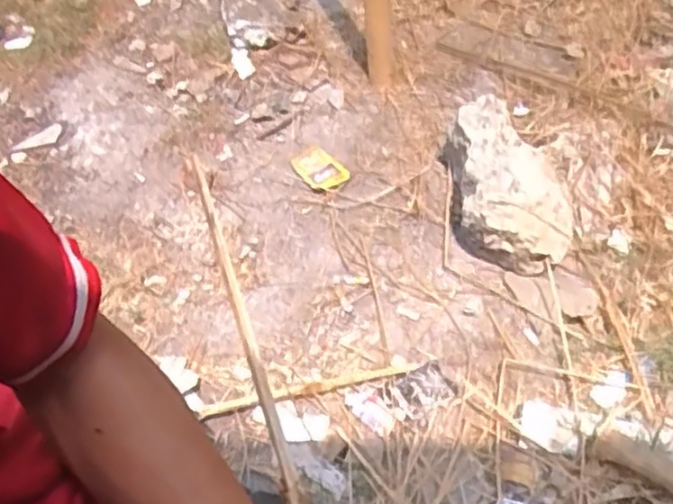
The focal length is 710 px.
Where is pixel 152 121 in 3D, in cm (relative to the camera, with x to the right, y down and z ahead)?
(-33.5, -23.9, 130.0)

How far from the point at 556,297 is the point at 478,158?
240 millimetres

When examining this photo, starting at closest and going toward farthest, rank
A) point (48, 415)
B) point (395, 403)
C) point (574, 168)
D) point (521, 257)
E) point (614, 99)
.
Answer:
point (48, 415) < point (395, 403) < point (521, 257) < point (574, 168) < point (614, 99)

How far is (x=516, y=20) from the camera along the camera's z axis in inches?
56.20

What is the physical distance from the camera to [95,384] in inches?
16.51

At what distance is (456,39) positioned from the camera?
1422mm

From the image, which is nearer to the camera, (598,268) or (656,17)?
(598,268)

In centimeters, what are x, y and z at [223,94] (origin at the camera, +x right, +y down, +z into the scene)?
(-21.3, -29.7, 134.6)

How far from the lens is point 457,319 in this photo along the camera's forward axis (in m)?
1.004

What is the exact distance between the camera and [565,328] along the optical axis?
0.981 meters

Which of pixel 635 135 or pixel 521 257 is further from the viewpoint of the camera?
pixel 635 135

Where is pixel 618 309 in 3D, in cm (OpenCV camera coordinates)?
(38.5, 7.8, 97.4)

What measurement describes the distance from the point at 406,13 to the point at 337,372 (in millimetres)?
832

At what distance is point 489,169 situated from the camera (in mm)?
1064

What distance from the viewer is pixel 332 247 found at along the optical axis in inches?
43.90

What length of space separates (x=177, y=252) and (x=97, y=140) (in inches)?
11.83

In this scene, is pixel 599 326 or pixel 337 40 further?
pixel 337 40

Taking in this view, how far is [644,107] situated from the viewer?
123.0 centimetres

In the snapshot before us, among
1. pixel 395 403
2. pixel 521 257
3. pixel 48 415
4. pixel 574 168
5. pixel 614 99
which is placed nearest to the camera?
pixel 48 415

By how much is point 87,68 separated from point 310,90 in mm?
451

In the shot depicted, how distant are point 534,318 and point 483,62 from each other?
0.562 metres

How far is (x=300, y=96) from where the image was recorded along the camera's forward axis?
52.68 inches

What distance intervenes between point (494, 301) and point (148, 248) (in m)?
0.540
